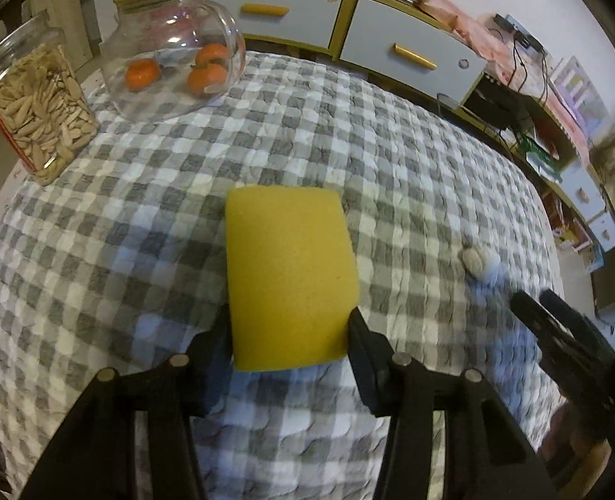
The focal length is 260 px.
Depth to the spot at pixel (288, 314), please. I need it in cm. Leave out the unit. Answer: 10.0
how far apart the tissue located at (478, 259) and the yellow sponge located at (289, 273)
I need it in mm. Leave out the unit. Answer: 166
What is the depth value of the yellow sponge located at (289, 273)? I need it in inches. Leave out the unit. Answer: 4.2
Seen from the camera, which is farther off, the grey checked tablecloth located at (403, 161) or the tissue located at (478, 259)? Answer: grey checked tablecloth
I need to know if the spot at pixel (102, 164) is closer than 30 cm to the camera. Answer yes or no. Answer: Yes.
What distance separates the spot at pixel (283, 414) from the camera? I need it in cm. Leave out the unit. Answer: 11.7
